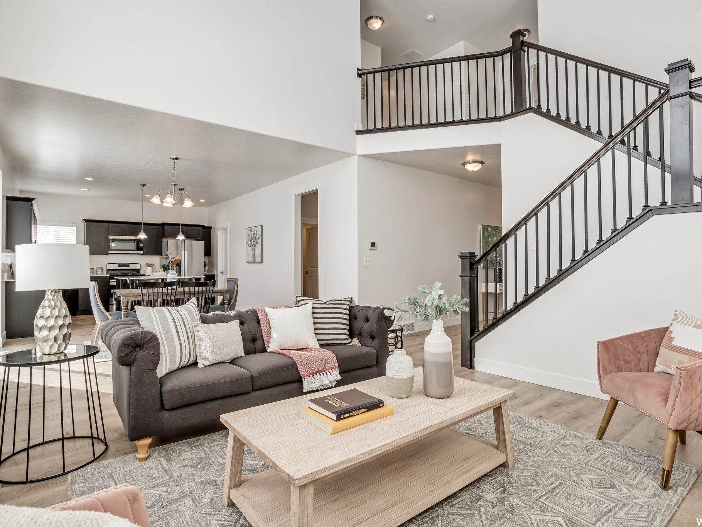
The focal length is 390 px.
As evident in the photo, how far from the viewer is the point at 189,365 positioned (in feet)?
8.87

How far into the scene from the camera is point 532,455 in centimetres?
231

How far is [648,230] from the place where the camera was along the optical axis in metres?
3.11

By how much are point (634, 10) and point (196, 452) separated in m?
6.26

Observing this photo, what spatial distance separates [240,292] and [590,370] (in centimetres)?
686

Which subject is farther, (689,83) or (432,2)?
(432,2)

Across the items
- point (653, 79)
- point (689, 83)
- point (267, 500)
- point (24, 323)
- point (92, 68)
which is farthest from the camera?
point (24, 323)

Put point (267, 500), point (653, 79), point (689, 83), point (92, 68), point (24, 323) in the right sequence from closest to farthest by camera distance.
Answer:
point (267, 500)
point (689, 83)
point (92, 68)
point (653, 79)
point (24, 323)

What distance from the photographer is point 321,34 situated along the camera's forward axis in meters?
5.19

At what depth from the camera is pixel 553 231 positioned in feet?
14.4

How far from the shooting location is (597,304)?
133 inches

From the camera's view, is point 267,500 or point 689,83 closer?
point 267,500

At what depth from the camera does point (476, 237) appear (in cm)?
757

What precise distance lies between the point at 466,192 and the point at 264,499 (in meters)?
6.64

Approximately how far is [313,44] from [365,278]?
3.17 m

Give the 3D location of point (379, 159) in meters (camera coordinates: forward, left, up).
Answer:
(5.84, -0.42, 1.54)

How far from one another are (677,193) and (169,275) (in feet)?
20.2

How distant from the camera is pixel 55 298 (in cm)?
238

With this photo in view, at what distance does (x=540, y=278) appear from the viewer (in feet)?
15.0

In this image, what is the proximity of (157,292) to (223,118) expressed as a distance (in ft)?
6.84

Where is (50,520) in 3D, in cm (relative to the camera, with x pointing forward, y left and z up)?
(67, 52, -44)

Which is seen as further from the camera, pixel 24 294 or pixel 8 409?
pixel 24 294

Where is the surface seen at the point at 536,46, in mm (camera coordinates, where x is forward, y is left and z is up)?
(4525, -2115, 2470)
